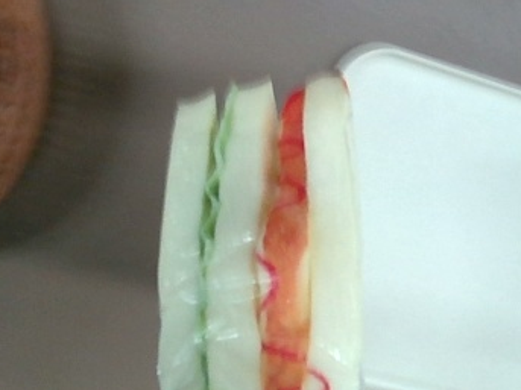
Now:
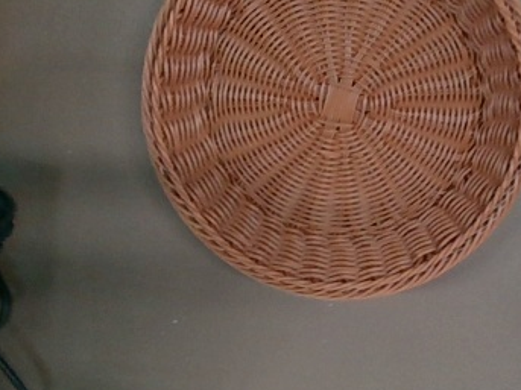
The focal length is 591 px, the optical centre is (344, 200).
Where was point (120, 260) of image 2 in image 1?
out of view
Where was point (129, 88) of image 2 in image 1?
out of view
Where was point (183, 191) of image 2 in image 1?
out of view
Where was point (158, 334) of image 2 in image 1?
out of view
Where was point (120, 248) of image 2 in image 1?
out of view
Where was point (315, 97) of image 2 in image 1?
out of view
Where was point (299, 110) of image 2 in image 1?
out of view
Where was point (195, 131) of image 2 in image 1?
out of view
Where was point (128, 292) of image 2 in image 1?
out of view
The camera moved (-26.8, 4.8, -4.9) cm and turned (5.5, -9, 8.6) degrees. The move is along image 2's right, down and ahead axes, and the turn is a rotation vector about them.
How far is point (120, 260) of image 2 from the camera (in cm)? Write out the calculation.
In image 1: out of view, so can't triangulate
Depth ≈ 52.3 cm
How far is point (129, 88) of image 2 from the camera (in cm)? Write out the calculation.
In image 1: out of view, so can't triangulate
Depth ≈ 49.1 cm
